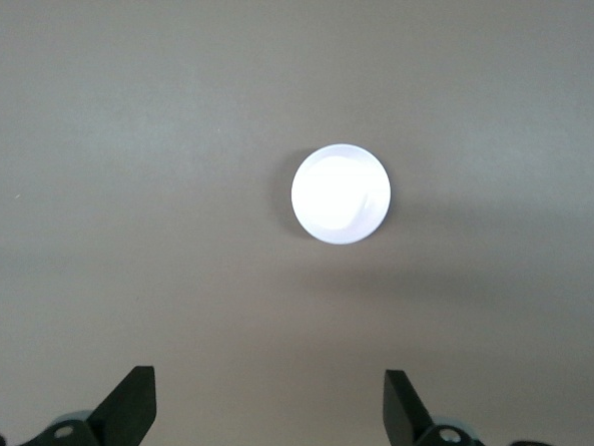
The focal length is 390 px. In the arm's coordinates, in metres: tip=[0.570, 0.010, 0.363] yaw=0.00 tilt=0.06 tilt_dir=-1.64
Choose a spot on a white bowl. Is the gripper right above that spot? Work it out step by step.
White bowl: pixel (342, 193)
Spot straight below the gripper: (288, 250)
Gap right in the picture ≈ 0.072 m
Gap up in the picture ≈ 0.074 m
Picture right, in the arm's axes = (cos(yaw), sin(yaw)) = (cos(0.00), sin(0.00)) = (1.000, 0.000)
Picture up, in the arm's axes = (-sin(yaw), cos(yaw)) = (0.000, 1.000)
Move = gap right * picture right + gap up * picture up = 0.072 * (1.000, 0.000) + 0.074 * (0.000, 1.000) = (0.072, 0.074) m
Target = tip + move = (0.570, 0.010) + (0.072, 0.074) = (0.642, 0.084) m
Distance to move = sqrt(0.072^2 + 0.074^2) = 0.103 m
Lined up (within 0.02 m)? 0.103 >= 0.02, so no
